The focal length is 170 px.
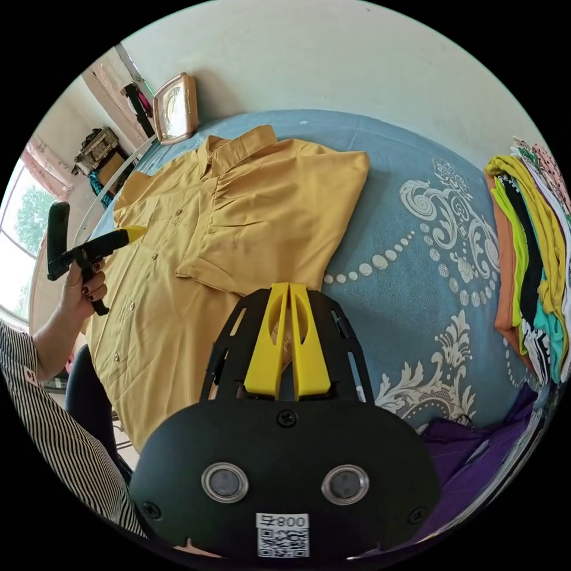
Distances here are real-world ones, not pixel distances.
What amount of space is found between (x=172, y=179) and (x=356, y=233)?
681 millimetres

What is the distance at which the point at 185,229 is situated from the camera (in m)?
0.34

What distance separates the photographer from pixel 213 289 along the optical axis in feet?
0.87

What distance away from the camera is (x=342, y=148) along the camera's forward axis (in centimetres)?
32.3

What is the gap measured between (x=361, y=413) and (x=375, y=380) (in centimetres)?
18.2

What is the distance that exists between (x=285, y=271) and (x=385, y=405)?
0.23 metres

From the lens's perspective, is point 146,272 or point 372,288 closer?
point 372,288

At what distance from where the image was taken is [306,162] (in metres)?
0.29

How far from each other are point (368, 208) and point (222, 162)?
0.39 meters

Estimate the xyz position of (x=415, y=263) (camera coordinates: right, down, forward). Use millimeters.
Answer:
(203, -46, 221)

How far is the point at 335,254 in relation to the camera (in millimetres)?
251

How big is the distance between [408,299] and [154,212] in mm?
684

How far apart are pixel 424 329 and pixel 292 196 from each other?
0.32m

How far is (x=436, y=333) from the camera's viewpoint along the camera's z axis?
0.18 m

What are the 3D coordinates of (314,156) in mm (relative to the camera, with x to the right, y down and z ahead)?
(55, -291, 288)

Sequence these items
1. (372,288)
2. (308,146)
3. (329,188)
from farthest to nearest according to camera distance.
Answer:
1. (308,146)
2. (329,188)
3. (372,288)

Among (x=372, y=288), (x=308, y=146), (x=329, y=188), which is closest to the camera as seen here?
(x=372, y=288)

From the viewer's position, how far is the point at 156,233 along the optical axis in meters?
0.37

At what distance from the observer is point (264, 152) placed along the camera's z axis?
0.35 m

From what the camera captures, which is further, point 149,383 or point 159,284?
point 159,284

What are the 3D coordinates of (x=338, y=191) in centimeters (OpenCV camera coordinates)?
(9.1, -18.4, 26.7)

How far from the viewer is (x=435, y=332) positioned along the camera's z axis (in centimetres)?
18.5

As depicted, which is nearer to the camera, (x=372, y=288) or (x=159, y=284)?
(x=372, y=288)
